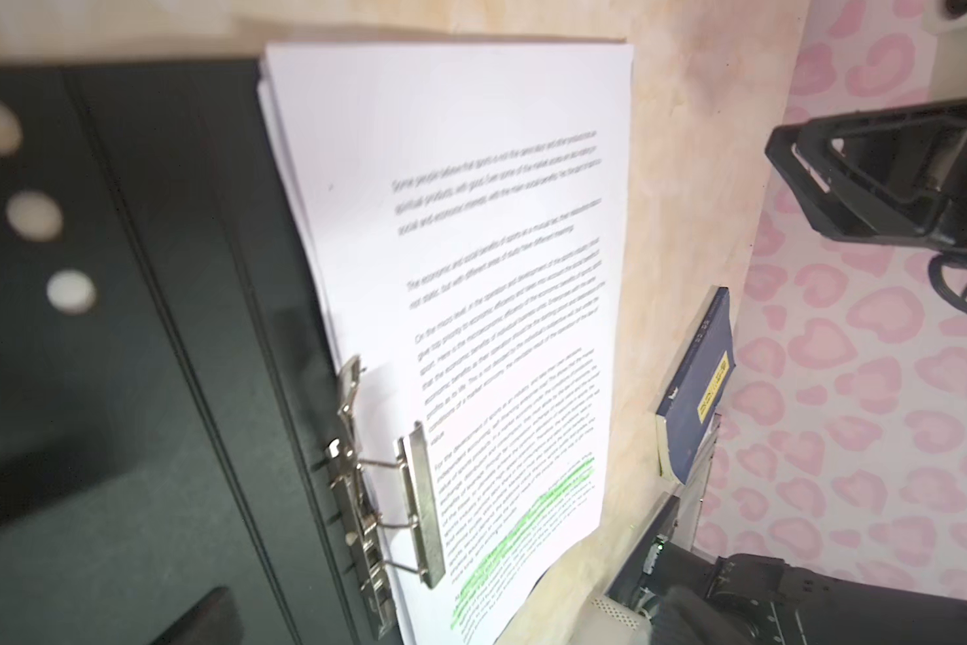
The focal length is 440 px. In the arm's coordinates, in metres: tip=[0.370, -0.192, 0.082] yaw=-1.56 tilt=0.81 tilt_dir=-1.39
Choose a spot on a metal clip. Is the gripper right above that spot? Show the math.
Metal clip: pixel (421, 507)
Spot straight below the gripper: (278, 476)
Gap right in the picture ~ 0.049 m
Gap up in the picture ~ -0.030 m
Picture right, in the arm's axes = (cos(yaw), sin(yaw)) = (cos(-1.56), sin(-1.56)) = (0.011, -1.000)
Picture up, in the arm's axes = (-sin(yaw), cos(yaw)) = (1.000, 0.011)
Move = gap right * picture right + gap up * picture up = 0.049 * (0.011, -1.000) + (-0.030) * (1.000, 0.011) = (-0.029, -0.049) m
Target = tip + move = (0.370, -0.192) + (-0.029, -0.049) = (0.341, -0.241) m
Length of the move = sqrt((-0.029)**2 + (-0.049)**2) = 0.057 m
Lined up (within 0.02 m)? 0.057 >= 0.02, so no
